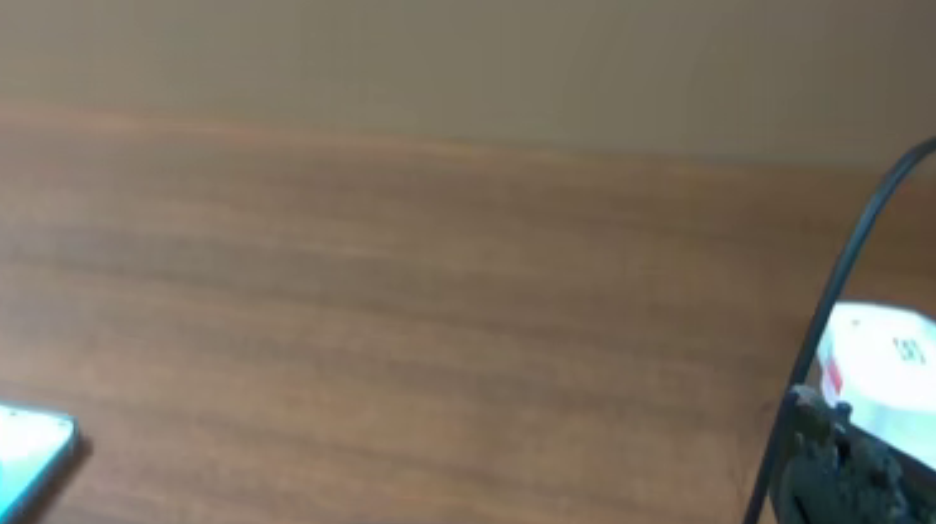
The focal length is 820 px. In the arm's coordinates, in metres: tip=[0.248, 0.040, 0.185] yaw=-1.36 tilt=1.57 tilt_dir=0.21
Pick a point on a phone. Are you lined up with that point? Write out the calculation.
Phone: at (18, 452)
Spot straight below the gripper: below the image
Offset right in the image ≈ -0.157 m
Offset up in the image ≈ 0.185 m
Image right, in the arm's axes = (cos(yaw), sin(yaw)) = (cos(-1.36), sin(-1.36)) = (0.209, -0.978)
Image up, in the arm's axes = (-sin(yaw), cos(yaw)) = (0.978, 0.209)
Move = offset right · image right + offset up · image up = -0.157 · (0.209, -0.978) + 0.185 · (0.978, 0.209) = (0.148, 0.192) m
New position = tip + move = (0.248, 0.040) + (0.148, 0.192) = (0.396, 0.232) m
Length of the move = √(0.148² + 0.192²) = 0.242 m
Lined up (within 0.02 m)? 0.242 ≥ 0.02, so no
